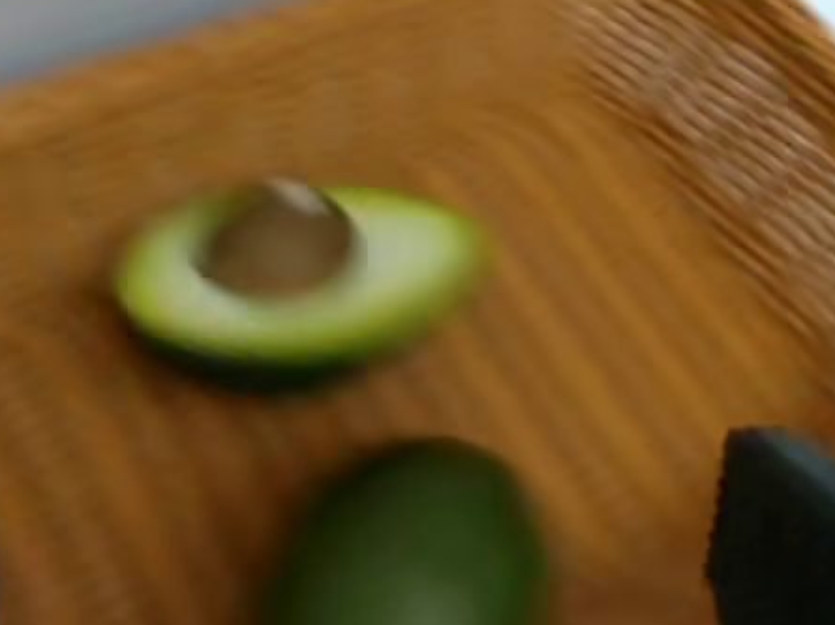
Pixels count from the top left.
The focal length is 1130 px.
The axial distance from the jaws to the orange-tan basket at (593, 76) is 12 inches.
In this image, the orange-tan basket sits on the gripper's right.
